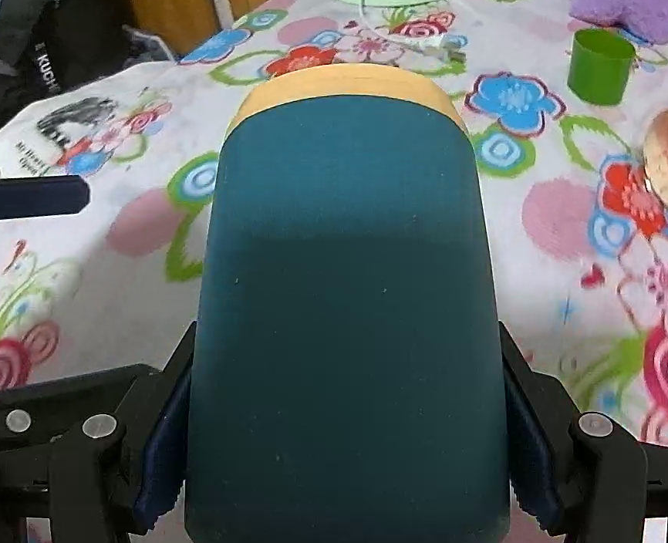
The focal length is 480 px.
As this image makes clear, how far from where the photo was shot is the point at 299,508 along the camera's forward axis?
0.072m

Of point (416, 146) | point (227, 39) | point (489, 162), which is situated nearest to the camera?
point (416, 146)

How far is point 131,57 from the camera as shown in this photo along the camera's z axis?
0.897m

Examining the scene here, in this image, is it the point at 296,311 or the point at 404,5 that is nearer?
the point at 296,311

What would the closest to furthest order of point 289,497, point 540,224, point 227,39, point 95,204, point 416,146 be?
point 289,497
point 416,146
point 540,224
point 95,204
point 227,39

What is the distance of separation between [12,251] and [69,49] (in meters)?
0.680

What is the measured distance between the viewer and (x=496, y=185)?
28.4 cm

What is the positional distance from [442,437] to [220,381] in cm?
4.1

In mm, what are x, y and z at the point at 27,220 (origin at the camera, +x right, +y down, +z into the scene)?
(-248, -33, 325)

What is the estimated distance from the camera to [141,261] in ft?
0.940

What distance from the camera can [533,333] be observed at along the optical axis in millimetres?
224

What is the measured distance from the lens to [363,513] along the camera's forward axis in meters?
0.071

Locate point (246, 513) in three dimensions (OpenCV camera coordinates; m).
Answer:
(-0.015, 0.042, 0.073)

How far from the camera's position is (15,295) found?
281mm

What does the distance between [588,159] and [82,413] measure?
0.319 metres

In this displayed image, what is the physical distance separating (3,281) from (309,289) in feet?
1.038

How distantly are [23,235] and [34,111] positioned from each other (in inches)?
16.11

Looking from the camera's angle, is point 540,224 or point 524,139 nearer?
point 540,224

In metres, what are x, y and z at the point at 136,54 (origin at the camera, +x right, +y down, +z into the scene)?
(-0.442, -0.463, 0.899)

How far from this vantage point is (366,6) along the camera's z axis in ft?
1.504

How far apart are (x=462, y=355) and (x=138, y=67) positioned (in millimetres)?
787

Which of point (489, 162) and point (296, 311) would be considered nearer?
point (296, 311)

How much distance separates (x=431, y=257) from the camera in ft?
0.287
